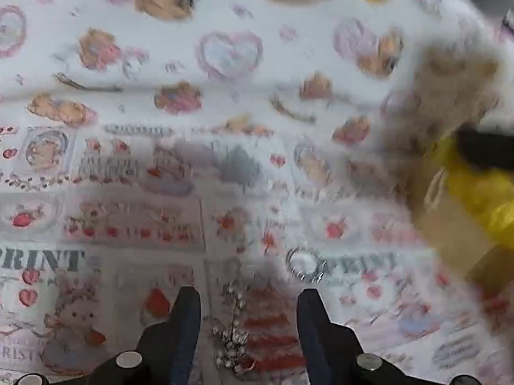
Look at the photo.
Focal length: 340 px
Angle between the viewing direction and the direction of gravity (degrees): 45
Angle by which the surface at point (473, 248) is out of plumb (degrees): 1
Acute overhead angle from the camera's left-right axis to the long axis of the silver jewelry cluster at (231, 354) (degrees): 82
